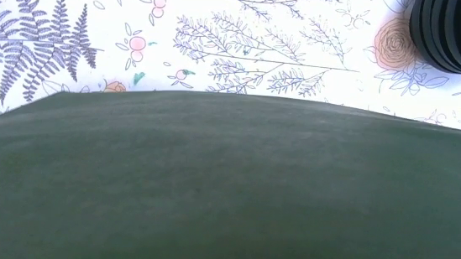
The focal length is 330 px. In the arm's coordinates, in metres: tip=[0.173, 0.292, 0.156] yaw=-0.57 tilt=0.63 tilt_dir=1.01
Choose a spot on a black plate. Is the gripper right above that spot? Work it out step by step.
Black plate: pixel (416, 19)
Spot straight below the gripper: (203, 140)
Gap right in the image ≈ 0.160 m
Gap up in the image ≈ 0.098 m
Image right, in the arm's axes = (cos(yaw), sin(yaw)) = (cos(-0.57), sin(-0.57)) = (0.842, -0.540)
Image up, in the arm's axes = (-sin(yaw), cos(yaw)) = (0.540, 0.842)
Move = gap right · image right + gap up · image up = 0.160 · (0.842, -0.540) + 0.098 · (0.540, 0.842) = (0.188, -0.004) m
Target = tip + move = (0.173, 0.292) + (0.188, -0.004) = (0.361, 0.288) m
Length of the move = √(0.188² + (-0.004)²) = 0.188 m
Lined up (within 0.02 m)? 0.188 ≥ 0.02, so no
